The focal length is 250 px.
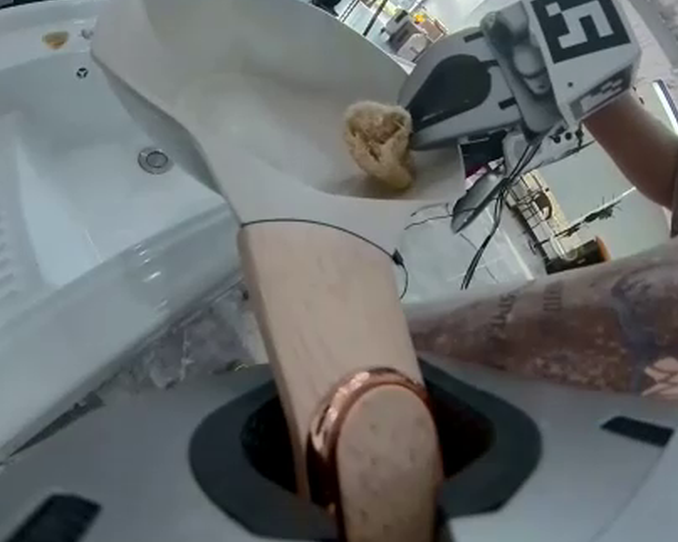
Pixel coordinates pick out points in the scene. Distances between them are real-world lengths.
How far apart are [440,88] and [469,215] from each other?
1.390 m

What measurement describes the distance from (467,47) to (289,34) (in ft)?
0.651

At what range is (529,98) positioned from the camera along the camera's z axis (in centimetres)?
12.2

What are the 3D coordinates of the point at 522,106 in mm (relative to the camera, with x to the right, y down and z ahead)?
(130, -113, 127)

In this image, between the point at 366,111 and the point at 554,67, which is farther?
the point at 366,111

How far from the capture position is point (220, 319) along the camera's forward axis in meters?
0.911

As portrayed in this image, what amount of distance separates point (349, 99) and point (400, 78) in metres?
0.065

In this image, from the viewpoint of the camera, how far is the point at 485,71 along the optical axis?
0.135 meters

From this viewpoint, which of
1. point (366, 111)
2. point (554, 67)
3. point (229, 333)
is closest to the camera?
point (554, 67)

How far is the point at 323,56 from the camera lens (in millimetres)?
232

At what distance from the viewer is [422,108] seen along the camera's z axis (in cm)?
17.4

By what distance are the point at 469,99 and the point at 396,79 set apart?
0.410 feet

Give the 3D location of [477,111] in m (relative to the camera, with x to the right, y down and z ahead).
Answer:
(0.104, -0.118, 0.150)

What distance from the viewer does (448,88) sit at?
15.7 cm

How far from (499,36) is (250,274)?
0.714 feet

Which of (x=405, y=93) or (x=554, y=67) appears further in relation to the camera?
(x=405, y=93)

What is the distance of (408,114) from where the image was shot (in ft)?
0.560

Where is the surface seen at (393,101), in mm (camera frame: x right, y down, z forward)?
(60, -190, 240)

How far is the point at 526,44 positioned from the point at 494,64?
0.032 metres

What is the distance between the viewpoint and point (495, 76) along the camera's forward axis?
13.2cm

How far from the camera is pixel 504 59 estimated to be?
0.121 metres

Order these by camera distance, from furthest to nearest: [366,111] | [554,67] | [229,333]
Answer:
[229,333]
[366,111]
[554,67]

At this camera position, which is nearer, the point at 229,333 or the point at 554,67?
the point at 554,67
